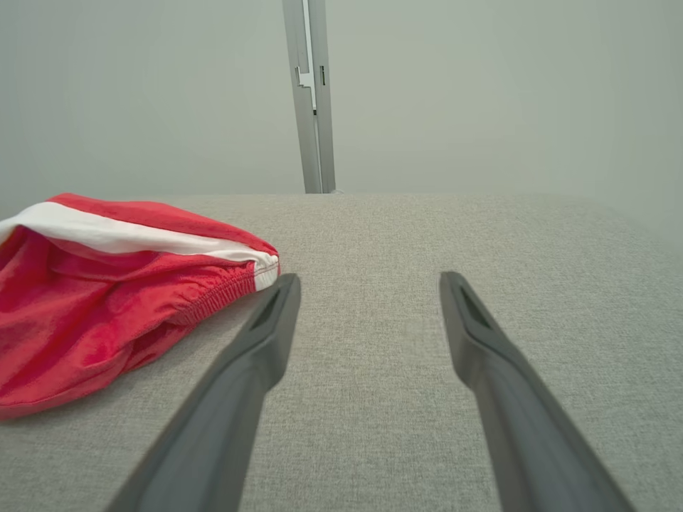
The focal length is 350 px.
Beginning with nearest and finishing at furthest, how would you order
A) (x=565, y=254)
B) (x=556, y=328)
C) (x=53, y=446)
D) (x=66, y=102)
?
(x=53, y=446) < (x=556, y=328) < (x=565, y=254) < (x=66, y=102)

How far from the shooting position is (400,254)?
0.330m

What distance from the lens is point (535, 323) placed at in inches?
10.10

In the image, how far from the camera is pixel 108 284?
236 millimetres

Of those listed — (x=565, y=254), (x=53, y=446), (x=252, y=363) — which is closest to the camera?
(x=252, y=363)

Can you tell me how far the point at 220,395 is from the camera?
0.234 feet

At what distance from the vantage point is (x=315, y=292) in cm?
28.7

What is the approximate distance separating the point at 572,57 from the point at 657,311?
0.561 meters

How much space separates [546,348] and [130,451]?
0.869 feet

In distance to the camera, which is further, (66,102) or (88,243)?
(66,102)

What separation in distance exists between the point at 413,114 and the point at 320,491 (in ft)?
2.173

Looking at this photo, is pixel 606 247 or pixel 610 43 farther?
pixel 610 43

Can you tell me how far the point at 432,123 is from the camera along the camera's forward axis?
0.687 metres

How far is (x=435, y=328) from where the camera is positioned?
25.3cm

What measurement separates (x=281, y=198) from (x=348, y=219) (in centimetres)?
11.6

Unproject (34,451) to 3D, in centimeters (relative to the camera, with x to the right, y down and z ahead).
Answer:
(-17.2, 11.0, 19.5)

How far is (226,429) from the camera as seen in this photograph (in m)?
0.066

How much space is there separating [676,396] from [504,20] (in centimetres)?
64.2

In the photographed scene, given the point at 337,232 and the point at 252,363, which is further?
the point at 337,232

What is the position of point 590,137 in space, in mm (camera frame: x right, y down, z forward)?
(499, -238, 672)

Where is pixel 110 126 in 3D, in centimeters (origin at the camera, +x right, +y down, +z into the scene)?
(-47.8, -26.9, 73.3)

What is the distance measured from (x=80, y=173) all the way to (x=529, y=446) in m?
0.977

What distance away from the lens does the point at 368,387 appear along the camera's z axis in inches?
8.53
